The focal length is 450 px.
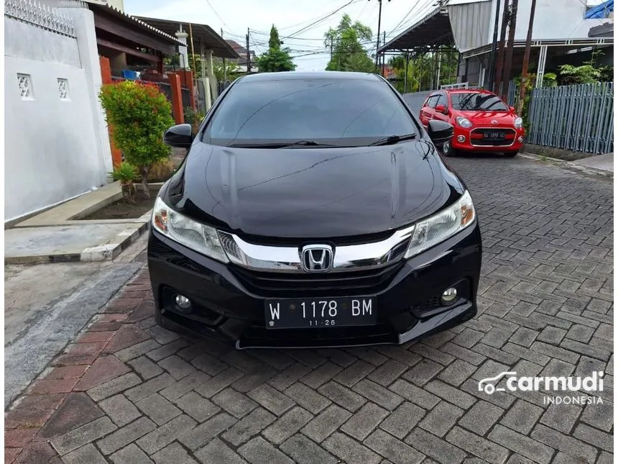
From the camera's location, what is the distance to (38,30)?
5.59 meters

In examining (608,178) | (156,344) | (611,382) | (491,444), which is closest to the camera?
(491,444)

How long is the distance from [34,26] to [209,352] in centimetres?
514

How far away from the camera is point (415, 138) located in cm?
296

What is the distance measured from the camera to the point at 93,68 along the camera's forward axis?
671 centimetres

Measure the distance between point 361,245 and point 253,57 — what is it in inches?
2437

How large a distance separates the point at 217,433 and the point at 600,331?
2.29 metres

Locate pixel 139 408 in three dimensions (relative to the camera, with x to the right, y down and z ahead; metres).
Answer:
(-0.80, 0.83, 2.14)

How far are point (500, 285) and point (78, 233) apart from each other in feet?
13.3

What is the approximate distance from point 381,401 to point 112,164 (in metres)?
6.48

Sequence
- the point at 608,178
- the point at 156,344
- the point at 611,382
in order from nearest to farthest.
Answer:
the point at 611,382, the point at 156,344, the point at 608,178

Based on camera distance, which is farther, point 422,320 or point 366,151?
point 366,151

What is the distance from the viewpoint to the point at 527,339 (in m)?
2.65

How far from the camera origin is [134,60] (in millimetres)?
14133

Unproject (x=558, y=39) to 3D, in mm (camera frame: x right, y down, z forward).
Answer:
(8099, -6223, 14719)

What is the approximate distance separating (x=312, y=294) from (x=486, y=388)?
1.02 m

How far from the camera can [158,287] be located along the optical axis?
2279 millimetres

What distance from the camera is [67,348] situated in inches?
106

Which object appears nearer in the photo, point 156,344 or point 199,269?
point 199,269

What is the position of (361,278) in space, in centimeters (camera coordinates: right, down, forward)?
(23, 20, 202)

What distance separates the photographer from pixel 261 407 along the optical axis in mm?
2131

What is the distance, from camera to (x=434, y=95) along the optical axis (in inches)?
484

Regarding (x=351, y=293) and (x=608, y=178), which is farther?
(x=608, y=178)
